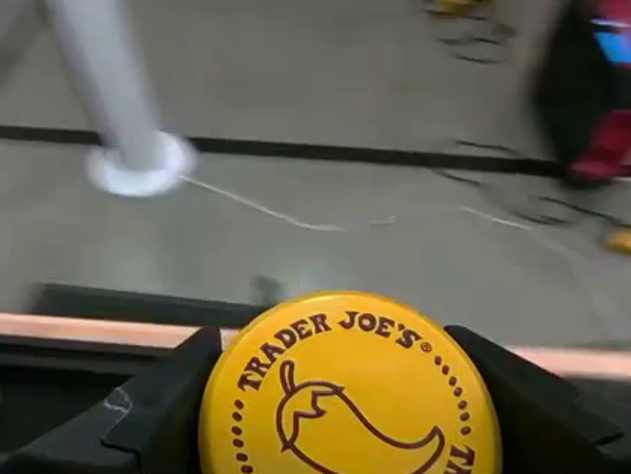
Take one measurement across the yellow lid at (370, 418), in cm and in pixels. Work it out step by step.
True size ≈ 4.6 cm
Edge pixels: (202, 418), (495, 418)
Apparent size = 495 − 202 = 293 px
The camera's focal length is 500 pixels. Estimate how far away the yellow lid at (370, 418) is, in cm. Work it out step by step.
Distance from the camera = focal length × true size ÷ apparent size = 500 × 4.6 ÷ 293 = 7.8 cm
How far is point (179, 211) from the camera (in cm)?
147.9
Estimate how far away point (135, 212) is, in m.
1.48
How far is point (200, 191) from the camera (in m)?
1.52
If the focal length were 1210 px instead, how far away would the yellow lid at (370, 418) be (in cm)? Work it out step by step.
Distance from the camera = focal length × true size ÷ apparent size = 1210 × 4.6 ÷ 293 = 19.0 cm
